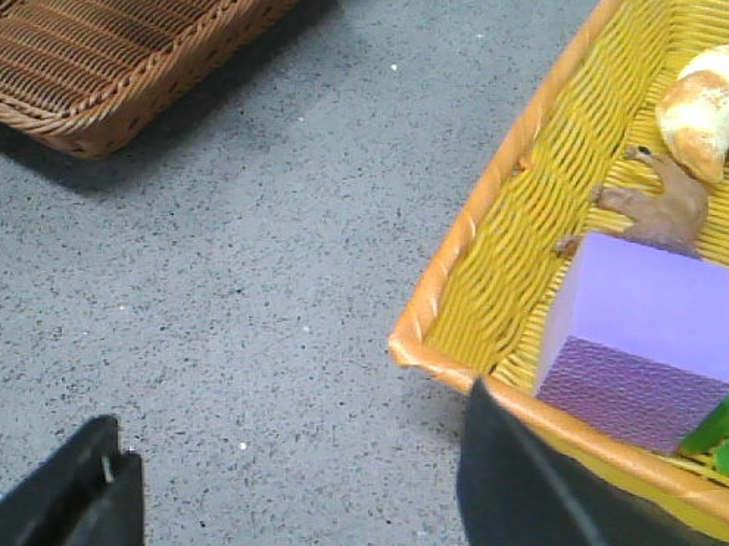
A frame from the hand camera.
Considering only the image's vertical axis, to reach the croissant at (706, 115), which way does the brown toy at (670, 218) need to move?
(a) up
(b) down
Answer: (a)
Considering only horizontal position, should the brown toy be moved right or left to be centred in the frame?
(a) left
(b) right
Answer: (a)
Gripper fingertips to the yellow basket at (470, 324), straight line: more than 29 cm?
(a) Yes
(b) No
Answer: (b)
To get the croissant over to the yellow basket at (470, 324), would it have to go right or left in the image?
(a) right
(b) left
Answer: (b)
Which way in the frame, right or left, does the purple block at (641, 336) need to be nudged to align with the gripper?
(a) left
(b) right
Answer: (a)
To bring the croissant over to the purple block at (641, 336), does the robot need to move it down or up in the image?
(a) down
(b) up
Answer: (a)
